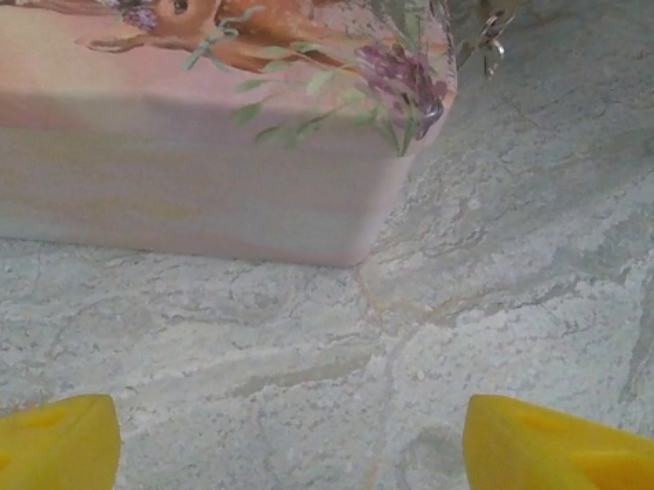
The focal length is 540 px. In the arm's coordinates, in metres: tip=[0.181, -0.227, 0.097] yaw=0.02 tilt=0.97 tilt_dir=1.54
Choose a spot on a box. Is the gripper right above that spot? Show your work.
Box: at (139, 70)
Going straight down, the gripper lands at: (270, 472)
Offset right in the picture ≈ -0.035 m
Offset up in the picture ≈ 0.077 m
Picture right, in the arm's axes = (cos(yaw), sin(yaw)) = (cos(0.02), sin(0.02)) = (1.000, 0.020)
Picture up, in the arm's axes = (-sin(yaw), cos(yaw)) = (-0.020, 1.000)
Move = offset right × picture right + offset up × picture up = -0.035 × (1.000, 0.020) + 0.077 × (-0.020, 1.000) = (-0.037, 0.076) m
Target = tip + move = (0.181, -0.227) + (-0.037, 0.076) = (0.144, -0.151) m
Length of the move = √((-0.037)² + 0.076²) = 0.085 m
Lined up (within 0.02 m)? 0.085 ≥ 0.02, so no
